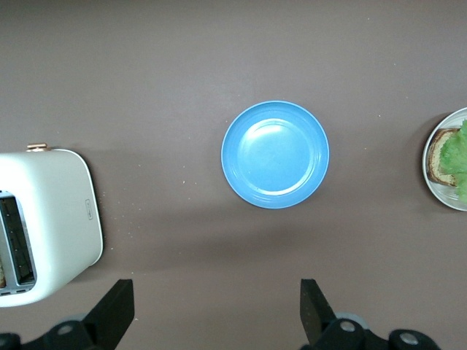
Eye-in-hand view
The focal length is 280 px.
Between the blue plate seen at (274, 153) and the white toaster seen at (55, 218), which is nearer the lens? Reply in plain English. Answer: That's the white toaster.
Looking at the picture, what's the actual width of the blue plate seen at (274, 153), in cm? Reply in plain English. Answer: Roughly 19.8 centimeters.
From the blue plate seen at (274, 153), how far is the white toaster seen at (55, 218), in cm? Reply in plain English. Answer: 37.7 centimeters or so.
